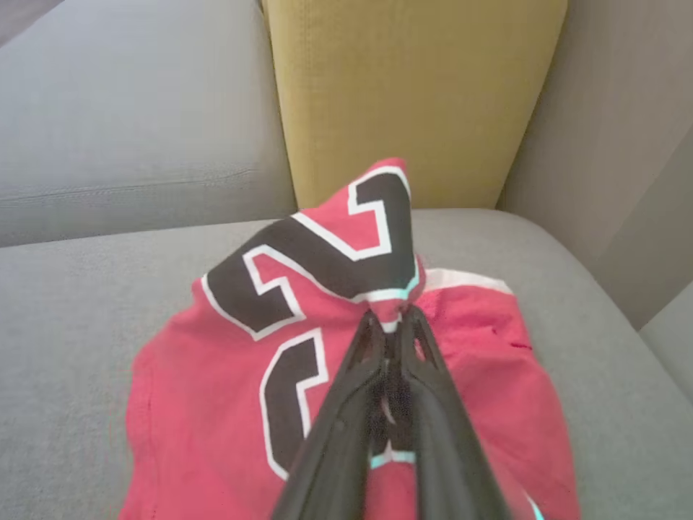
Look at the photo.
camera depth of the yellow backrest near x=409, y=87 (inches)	15.2
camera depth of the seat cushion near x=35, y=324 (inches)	10.9
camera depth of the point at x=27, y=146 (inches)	19.9
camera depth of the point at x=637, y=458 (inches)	7.4
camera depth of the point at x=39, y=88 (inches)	24.3
